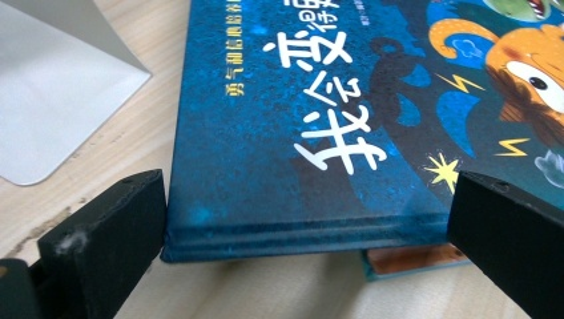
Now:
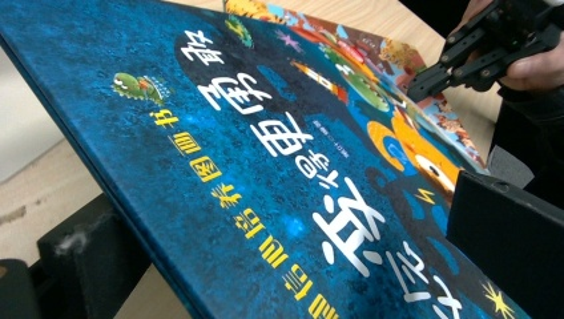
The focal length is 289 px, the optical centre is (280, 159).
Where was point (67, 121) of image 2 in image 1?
moved
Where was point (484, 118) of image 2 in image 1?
out of view
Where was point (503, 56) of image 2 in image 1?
out of view
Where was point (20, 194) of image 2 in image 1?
[64, 193]
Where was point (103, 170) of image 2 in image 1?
moved
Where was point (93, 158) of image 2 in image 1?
moved
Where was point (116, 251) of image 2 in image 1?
on the gripper
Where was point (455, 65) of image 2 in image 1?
out of view
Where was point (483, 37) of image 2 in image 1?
out of view
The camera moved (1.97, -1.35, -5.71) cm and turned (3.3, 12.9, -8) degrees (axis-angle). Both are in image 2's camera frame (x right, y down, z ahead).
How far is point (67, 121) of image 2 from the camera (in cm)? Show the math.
In image 1: it moved, so can't triangulate
Estimated depth ≈ 6.5 cm
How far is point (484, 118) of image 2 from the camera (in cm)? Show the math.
In image 1: out of view, so can't triangulate
Estimated depth ≈ 41.6 cm
